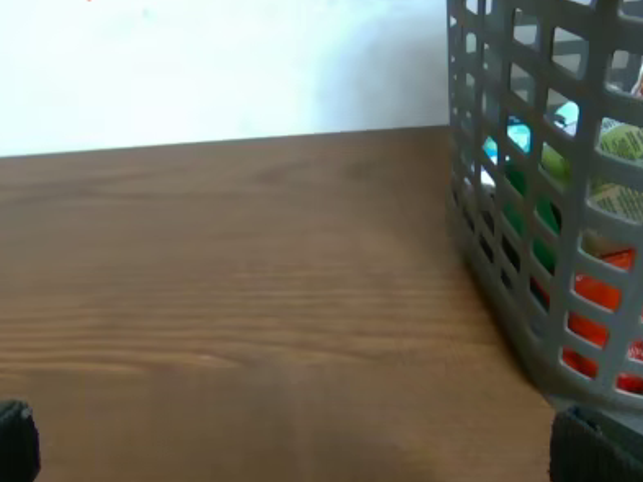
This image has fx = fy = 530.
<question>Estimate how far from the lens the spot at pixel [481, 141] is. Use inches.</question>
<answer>12.0</answer>
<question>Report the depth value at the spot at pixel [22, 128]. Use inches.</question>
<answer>23.4</answer>
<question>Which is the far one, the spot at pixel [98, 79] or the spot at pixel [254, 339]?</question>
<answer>spot at pixel [98, 79]</answer>
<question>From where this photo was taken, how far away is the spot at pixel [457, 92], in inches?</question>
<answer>13.5</answer>
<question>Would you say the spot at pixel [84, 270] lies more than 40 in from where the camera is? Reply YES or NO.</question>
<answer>NO.</answer>
